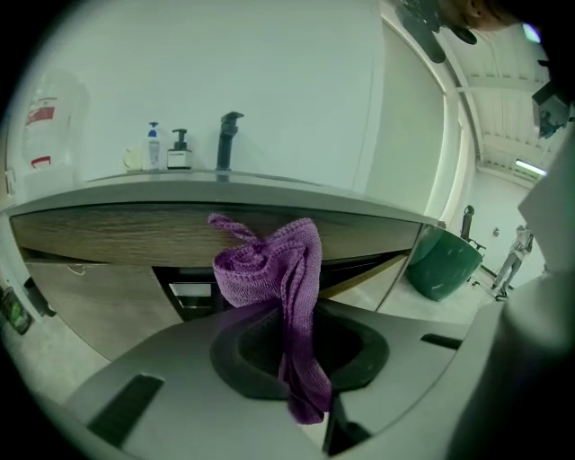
[request] How far apart, point to point, are pixel [263, 144] and pixel [238, 227]?
(A) 1.55 m
(B) 0.88 m
(C) 0.50 m
(D) 2.72 m
[reply] (C)
[request] Say the depth of pixel [263, 144].
(A) 1.00 m
(B) 0.47 m
[reply] (B)
[request] Am I right that pixel [248, 190] is closer to the camera than pixel [289, 251], or not?
(A) No
(B) Yes
[reply] (B)
[request] Let me know the depth of pixel [234, 132].
(A) 1.52 m
(B) 0.74 m
(C) 0.36 m
(D) 0.18 m
[reply] (C)
[request] Now find how far pixel [248, 190] is from pixel [268, 314].
(A) 0.04 m
(B) 0.07 m
(C) 0.15 m
[reply] (B)
[request] What's the camera's distance to pixel [238, 227]?
(A) 0.26 m
(B) 0.06 m
(C) 0.10 m
(D) 0.16 m
[reply] (C)
[request] Pixel [203, 232] is how far from the camera?
(A) 0.21 m
(B) 0.08 m
(C) 0.13 m
[reply] (B)
[request] What's the range from the camera to pixel [268, 314]?
(A) 0.04 m
(B) 0.07 m
[reply] (B)
